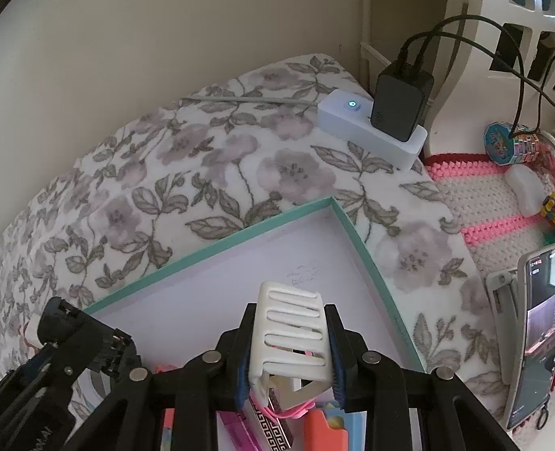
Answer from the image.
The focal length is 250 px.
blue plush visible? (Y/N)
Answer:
N
Does this frame include the black charger? (Y/N)
Answer:
Y
What depth does the camera see the white power strip at, in m? Tell me briefly.
Answer:
Looks like 0.215 m.
